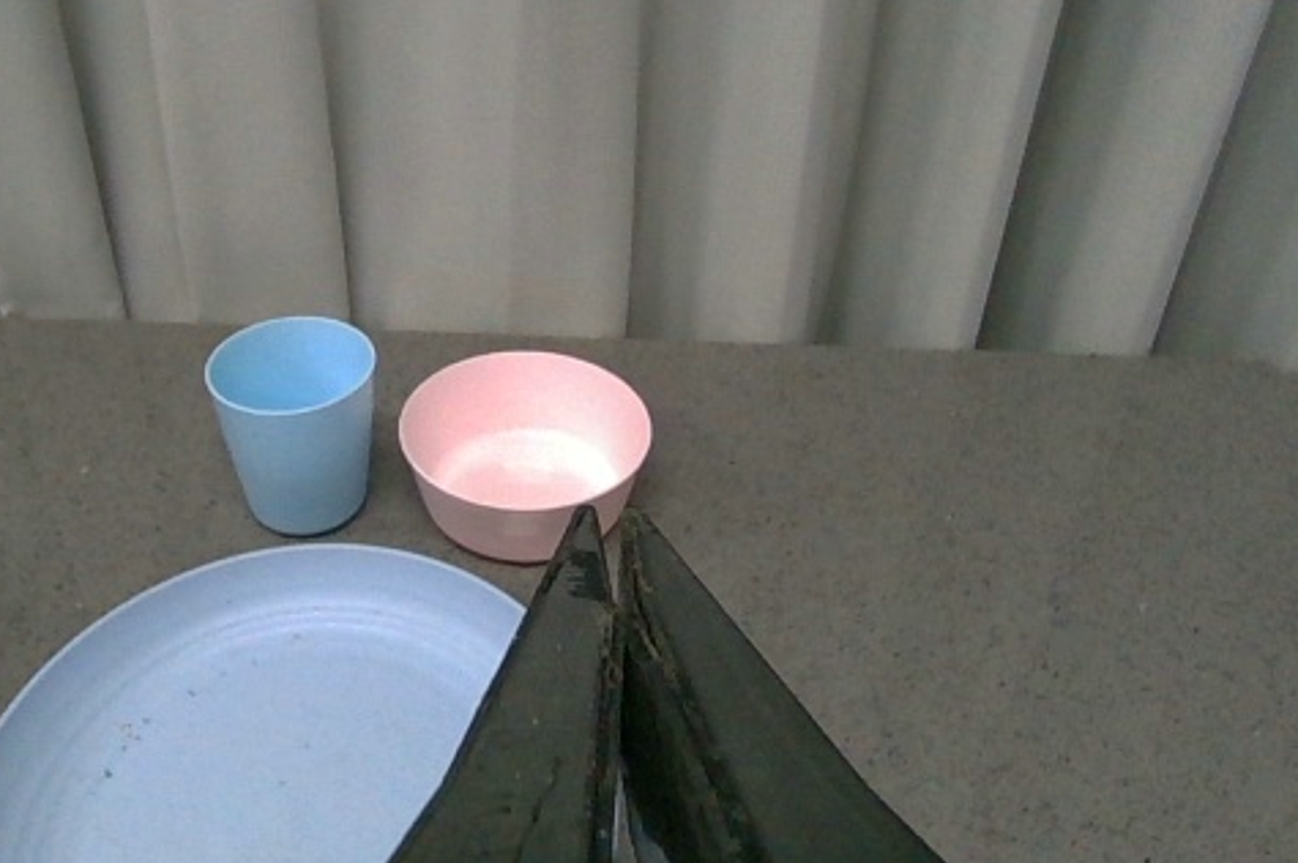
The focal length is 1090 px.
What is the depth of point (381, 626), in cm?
45.3
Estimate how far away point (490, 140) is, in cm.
60.7
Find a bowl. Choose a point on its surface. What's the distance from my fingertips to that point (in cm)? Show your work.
Where the fingertips would meet: at (576, 533), depth ≈ 10.0 cm
Bowl: at (517, 438), depth ≈ 57.3 cm
Ahead = object depth − fingertip depth = 57.3 − 10.0 = 47.3 cm
Right of the fingertips ≈ 0.6 cm
Down from the fingertips ≈ 5.6 cm
Straight-line distance = √(ahead² + right² + down²) = √(47.3² + 0.6² + 5.6²) = 47.6 cm
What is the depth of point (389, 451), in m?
0.575
